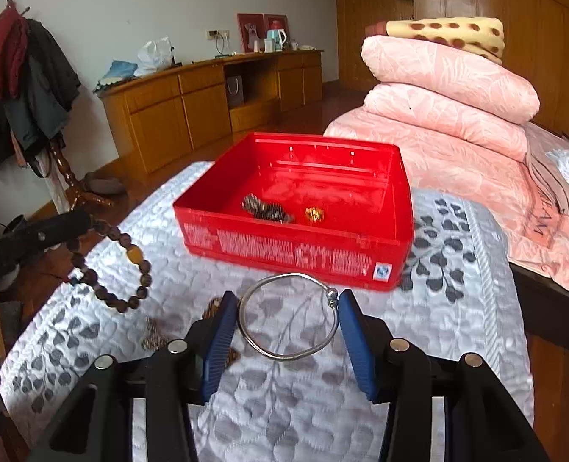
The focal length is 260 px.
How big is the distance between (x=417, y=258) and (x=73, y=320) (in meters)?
0.417

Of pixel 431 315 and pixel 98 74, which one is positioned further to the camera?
pixel 98 74

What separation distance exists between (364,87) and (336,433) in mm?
4206

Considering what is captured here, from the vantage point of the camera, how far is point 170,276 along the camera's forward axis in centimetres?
27.8

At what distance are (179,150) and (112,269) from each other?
4.939 ft

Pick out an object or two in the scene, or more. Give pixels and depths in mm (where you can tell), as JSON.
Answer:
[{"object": "bed", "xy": [288, 428], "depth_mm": 154}, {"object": "wooden bead bracelet", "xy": [118, 267]}, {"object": "thin silver bangle", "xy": [288, 318]}]

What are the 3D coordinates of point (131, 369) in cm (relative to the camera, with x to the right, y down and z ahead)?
(-5.1, 4.6, 6.7)

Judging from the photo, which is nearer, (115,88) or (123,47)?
(115,88)

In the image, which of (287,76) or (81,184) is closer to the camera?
(81,184)

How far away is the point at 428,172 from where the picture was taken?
62.4 centimetres

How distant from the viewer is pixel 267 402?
0.564ft

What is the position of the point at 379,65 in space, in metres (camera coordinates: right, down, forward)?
(0.328, -0.574, 0.729)

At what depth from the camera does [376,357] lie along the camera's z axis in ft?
0.235

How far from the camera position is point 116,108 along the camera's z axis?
123.4 cm

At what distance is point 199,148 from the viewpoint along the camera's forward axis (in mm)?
1714

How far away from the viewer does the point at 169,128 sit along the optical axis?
1454 millimetres

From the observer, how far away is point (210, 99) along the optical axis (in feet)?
5.279

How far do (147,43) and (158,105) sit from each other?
0.447 metres
